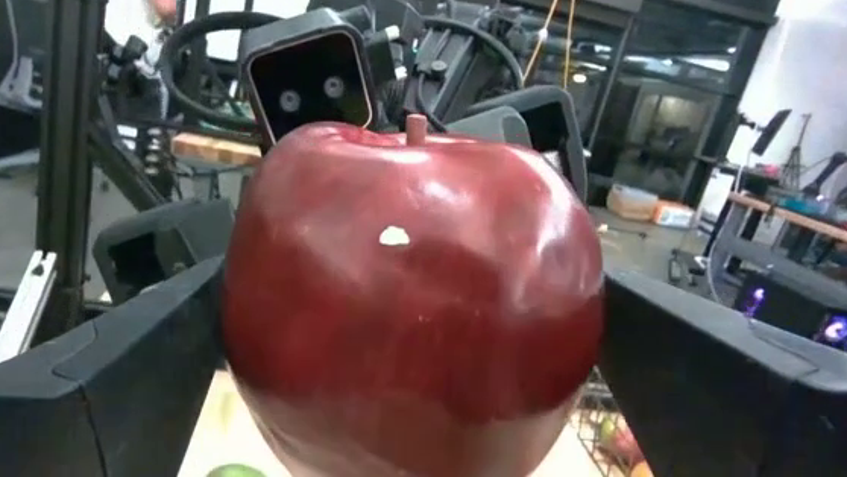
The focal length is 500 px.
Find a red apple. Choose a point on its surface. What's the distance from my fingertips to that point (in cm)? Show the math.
Where the fingertips would meet: at (415, 283), depth ≈ 10.9 cm
Red apple: at (412, 303), depth ≈ 7.6 cm
Ahead = object depth - fingertip depth = 7.6 - 10.9 = -3.3 cm
Right of the fingertips ≈ -0.4 cm
Down from the fingertips ≈ -0.3 cm
Total distance = sqrt(ahead^2 + right^2 + down^2) = sqrt((-3.3)^2 + (-0.4)^2 + (-0.3)^2) = 3.3 cm
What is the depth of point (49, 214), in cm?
45.2
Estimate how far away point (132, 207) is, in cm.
48.3
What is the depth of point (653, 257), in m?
4.05
